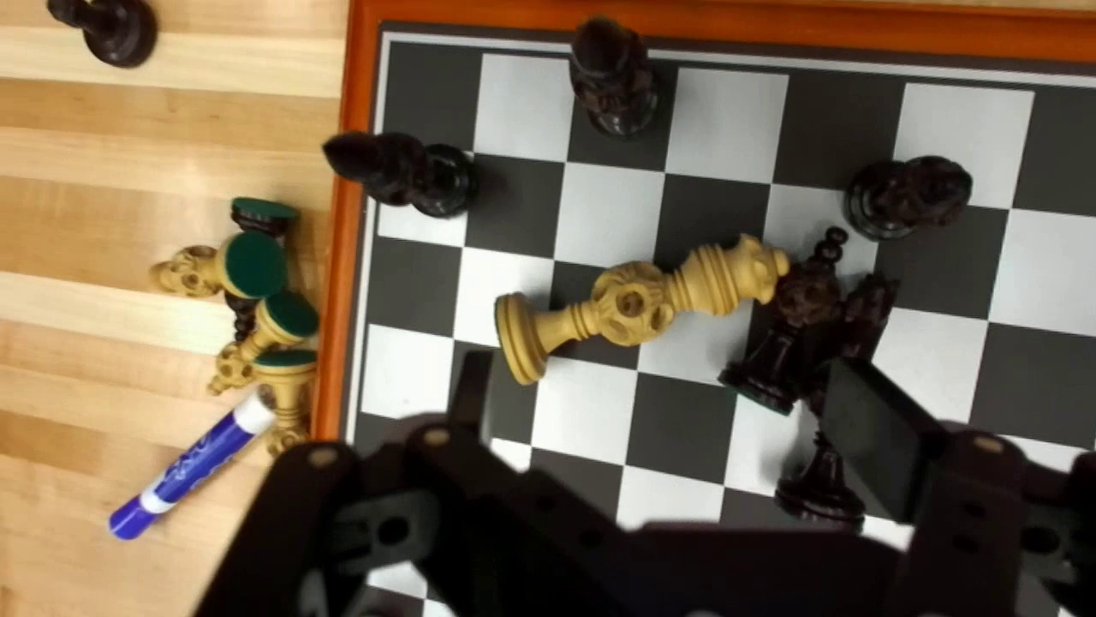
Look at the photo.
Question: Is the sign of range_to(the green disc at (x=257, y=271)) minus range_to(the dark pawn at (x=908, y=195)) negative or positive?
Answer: positive

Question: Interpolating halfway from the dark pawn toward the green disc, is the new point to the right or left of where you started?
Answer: left

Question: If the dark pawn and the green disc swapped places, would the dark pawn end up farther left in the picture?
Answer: yes

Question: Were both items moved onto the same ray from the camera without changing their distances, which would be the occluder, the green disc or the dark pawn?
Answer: the dark pawn

